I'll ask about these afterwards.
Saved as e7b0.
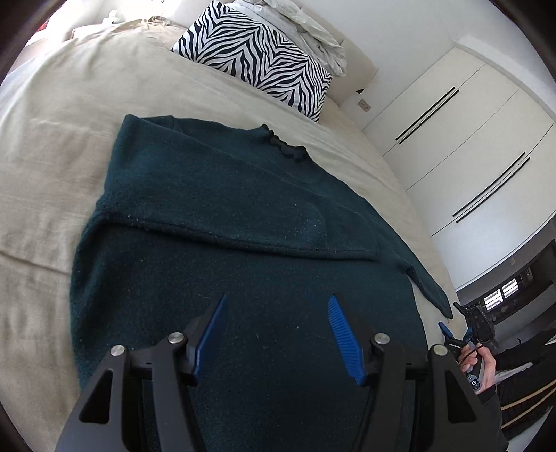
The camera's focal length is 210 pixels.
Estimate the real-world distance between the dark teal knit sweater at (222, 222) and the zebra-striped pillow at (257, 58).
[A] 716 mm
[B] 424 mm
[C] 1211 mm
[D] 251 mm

A

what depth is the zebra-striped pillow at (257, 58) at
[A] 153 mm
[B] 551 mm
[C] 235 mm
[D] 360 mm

B

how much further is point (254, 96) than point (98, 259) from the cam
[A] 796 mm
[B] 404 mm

B

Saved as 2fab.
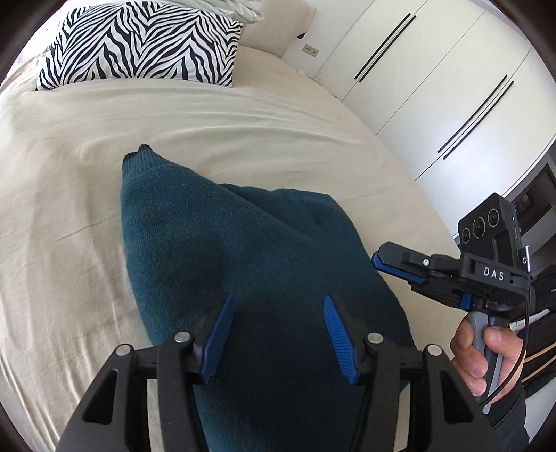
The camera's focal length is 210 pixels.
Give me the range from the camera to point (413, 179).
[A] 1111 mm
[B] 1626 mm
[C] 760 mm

C

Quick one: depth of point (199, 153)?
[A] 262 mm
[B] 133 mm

A

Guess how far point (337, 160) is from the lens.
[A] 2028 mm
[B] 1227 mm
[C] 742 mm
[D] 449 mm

D

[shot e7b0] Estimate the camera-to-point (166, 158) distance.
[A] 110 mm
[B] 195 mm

B

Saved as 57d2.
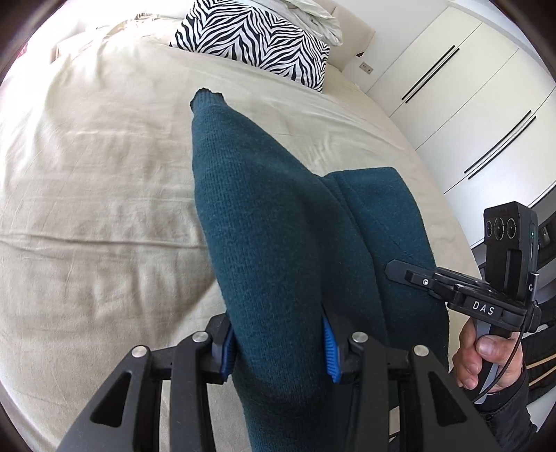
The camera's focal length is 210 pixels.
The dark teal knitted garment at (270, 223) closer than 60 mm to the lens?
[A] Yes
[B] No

B

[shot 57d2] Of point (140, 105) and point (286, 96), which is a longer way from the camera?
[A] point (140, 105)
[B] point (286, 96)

B

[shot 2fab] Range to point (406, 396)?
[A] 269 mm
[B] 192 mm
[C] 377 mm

B

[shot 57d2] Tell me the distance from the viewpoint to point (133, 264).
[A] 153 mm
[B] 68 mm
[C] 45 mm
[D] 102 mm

A

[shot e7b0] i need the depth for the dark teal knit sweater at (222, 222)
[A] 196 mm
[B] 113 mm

A

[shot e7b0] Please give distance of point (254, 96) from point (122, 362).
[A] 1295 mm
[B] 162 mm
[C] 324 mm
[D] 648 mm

D

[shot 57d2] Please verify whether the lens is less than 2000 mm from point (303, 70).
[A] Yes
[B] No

A

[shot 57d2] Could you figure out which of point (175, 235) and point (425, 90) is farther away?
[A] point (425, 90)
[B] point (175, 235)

A

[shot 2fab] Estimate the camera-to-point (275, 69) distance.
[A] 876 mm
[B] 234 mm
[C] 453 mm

A

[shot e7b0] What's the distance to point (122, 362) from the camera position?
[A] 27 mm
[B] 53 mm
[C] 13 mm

B

